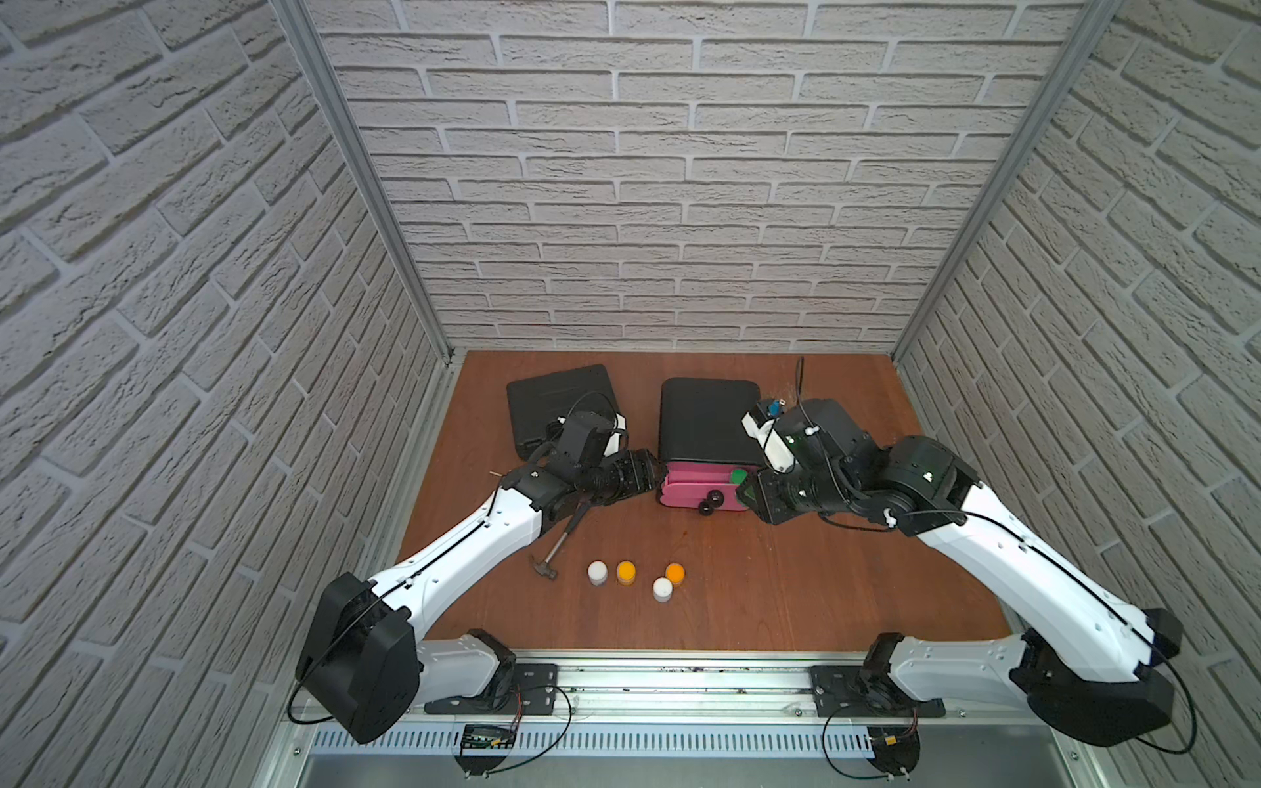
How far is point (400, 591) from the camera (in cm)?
43.6
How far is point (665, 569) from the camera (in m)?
0.85
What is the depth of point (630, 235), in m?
1.01
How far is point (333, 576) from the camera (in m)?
0.85
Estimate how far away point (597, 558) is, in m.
0.88
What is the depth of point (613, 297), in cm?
114.1
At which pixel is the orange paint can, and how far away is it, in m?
(674, 572), 0.853 m
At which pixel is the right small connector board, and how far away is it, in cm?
(896, 748), 71.1 cm
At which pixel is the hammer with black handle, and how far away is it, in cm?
(545, 568), 87.2 cm
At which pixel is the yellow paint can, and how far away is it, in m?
(626, 573), 0.849 m
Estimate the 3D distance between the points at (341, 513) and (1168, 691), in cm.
107.3
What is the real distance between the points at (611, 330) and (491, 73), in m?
0.59
